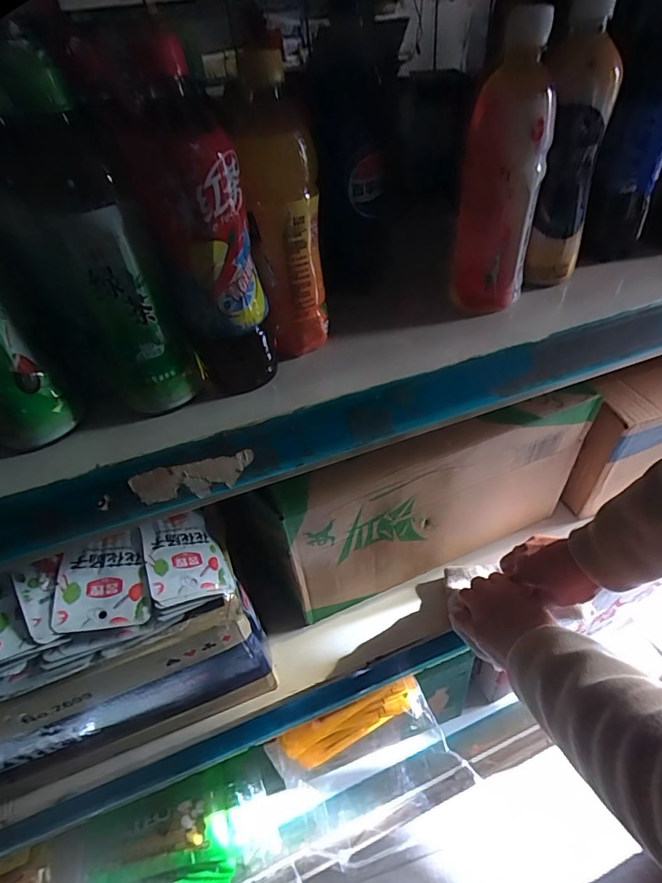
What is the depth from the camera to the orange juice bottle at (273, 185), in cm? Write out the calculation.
Edge pixels: (254, 48), (311, 352)
Actual span across the line of sight ≈ 24.3 cm
Apparent span = √((311 - 254)² + (352 - 48)²) = 309 px
Focal length ≈ 450 px
Depth = focal length × actual span / apparent span = 450 × 24.3 / 309 = 35.4 cm
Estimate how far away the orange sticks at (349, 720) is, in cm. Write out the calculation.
Edge pixels: (284, 755), (418, 691)
Actual span across the line of sight ≈ 18.0 cm
Apparent span = √((418 - 284)² + (755 - 691)²) = 148 px
Depth = focal length × actual span / apparent span = 450 × 18.0 / 148 = 54.7 cm
